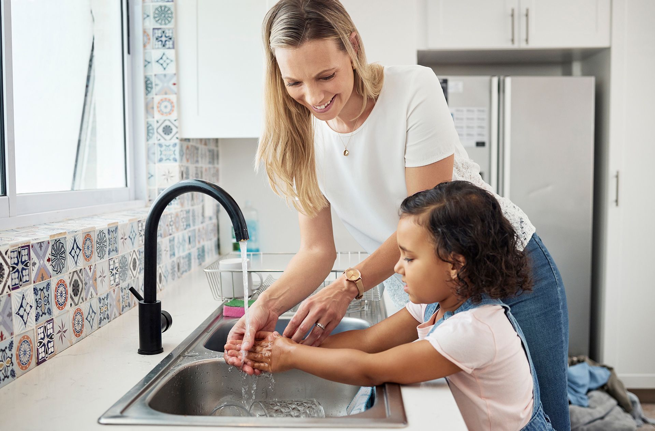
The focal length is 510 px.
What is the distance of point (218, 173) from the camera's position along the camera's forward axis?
8.22 ft

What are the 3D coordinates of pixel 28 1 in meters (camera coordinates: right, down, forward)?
(-0.74, -0.53, 1.28)

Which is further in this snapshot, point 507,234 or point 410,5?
point 410,5

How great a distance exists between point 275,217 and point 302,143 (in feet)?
4.53

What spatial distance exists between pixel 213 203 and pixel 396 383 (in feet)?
5.42

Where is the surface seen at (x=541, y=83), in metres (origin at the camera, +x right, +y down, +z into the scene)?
(1.03, -0.64, 2.49)

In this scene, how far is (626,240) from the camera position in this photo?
253 cm

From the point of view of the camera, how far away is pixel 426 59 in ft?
9.07

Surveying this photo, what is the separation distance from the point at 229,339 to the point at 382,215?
1.52 feet

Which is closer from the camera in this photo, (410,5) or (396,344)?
(396,344)

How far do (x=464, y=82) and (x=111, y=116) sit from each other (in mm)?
1622

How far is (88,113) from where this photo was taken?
161 centimetres

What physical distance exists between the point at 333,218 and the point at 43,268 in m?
1.69

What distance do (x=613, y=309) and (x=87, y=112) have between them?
249cm

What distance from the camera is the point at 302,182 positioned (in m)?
1.21

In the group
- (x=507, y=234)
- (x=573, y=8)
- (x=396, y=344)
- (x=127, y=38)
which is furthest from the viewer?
(x=573, y=8)

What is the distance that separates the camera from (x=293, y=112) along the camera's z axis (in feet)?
3.93

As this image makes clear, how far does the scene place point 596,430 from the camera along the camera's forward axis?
7.40 feet

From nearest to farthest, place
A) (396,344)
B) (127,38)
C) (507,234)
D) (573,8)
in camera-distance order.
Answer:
(507,234) → (396,344) → (127,38) → (573,8)

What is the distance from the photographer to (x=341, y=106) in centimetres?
107

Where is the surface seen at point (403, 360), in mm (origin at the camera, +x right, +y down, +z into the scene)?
(120, 231, 819)

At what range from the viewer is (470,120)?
2529 mm

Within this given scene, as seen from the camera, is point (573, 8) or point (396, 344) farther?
point (573, 8)
